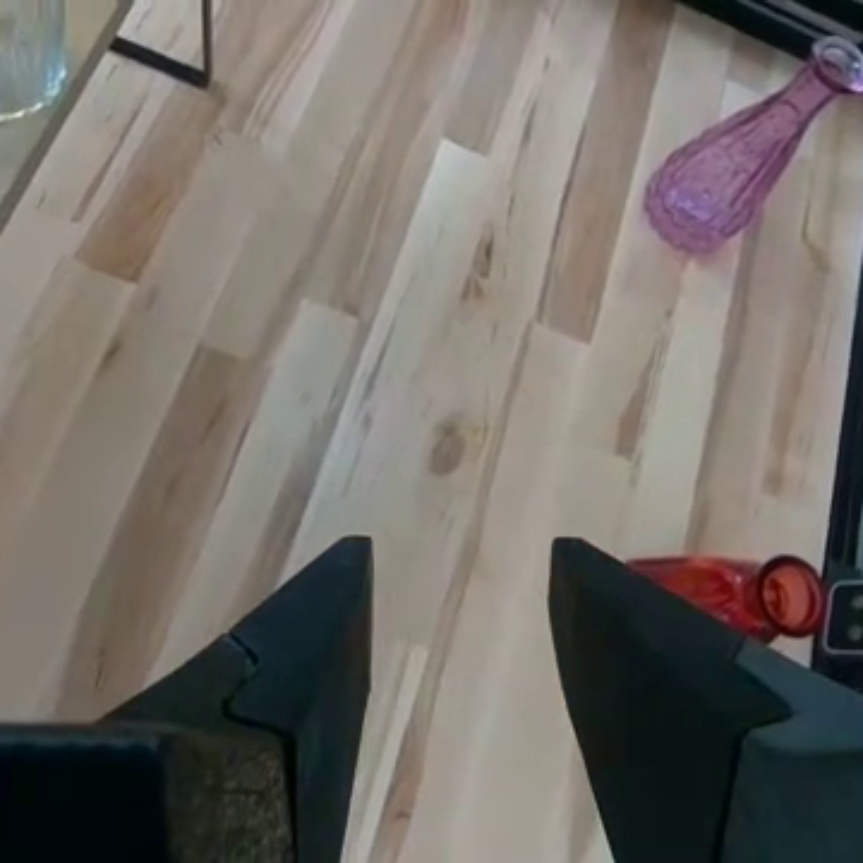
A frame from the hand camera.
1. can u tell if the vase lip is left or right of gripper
right
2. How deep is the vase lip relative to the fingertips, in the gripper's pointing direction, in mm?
345
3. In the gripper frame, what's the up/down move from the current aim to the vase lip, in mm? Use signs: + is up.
102
